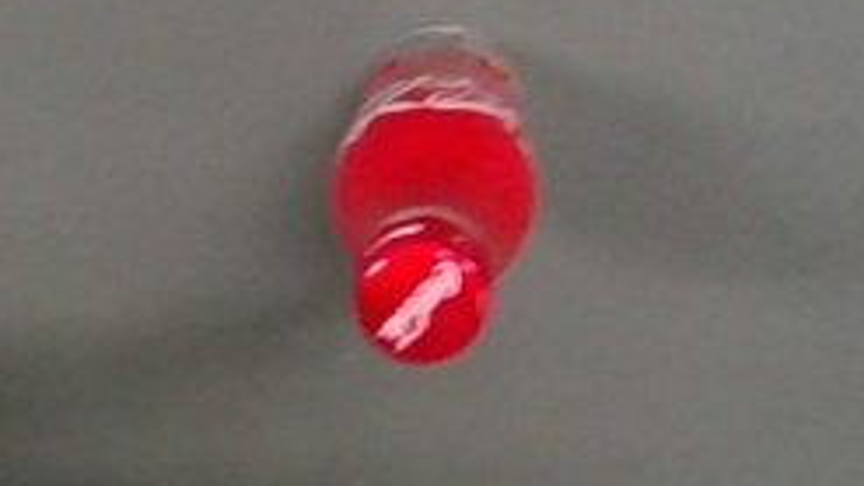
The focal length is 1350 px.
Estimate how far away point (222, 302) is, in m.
0.462
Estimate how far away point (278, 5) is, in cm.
43.2
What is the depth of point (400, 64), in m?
0.389
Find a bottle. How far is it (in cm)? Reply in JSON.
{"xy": [435, 197], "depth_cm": 29.5}
